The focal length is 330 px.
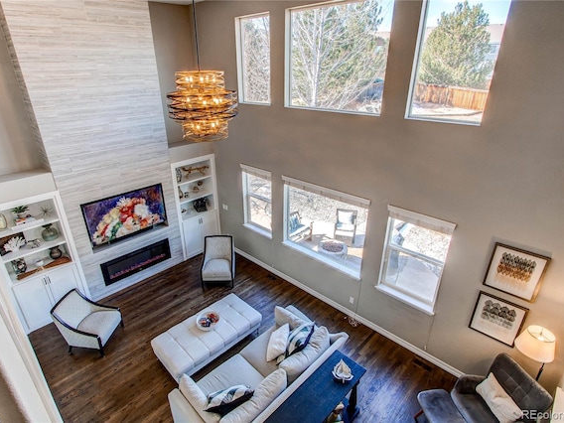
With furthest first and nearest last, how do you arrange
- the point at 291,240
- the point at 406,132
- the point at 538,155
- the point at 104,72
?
the point at 291,240 → the point at 104,72 → the point at 406,132 → the point at 538,155

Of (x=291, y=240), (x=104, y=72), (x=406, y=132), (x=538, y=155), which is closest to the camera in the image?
(x=538, y=155)

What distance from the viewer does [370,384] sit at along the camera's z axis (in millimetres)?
4671

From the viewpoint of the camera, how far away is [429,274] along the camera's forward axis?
4.84 m

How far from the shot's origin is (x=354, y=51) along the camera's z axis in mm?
4568

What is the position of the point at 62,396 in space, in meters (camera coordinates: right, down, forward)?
(-3.02, 2.54, 4.37)

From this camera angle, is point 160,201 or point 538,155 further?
point 160,201

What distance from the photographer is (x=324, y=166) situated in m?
5.31

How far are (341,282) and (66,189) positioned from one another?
4.91m

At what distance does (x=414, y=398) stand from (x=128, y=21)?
7143 millimetres

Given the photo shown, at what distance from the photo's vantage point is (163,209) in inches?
263

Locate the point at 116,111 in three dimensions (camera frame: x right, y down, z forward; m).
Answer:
(-2.84, -1.71, 5.51)

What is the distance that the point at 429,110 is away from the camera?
4087 mm

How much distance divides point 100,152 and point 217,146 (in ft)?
7.67

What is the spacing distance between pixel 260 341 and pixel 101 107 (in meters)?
4.53

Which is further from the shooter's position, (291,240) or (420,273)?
(291,240)

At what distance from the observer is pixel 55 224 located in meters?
5.56

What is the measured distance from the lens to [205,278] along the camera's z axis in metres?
6.37

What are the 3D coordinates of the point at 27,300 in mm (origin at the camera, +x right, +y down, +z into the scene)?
(-4193, 1463, 5216)

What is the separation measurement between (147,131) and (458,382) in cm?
620

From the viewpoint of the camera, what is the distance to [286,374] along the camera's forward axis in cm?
391

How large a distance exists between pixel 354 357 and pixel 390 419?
0.98 metres

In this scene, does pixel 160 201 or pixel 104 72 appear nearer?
pixel 104 72
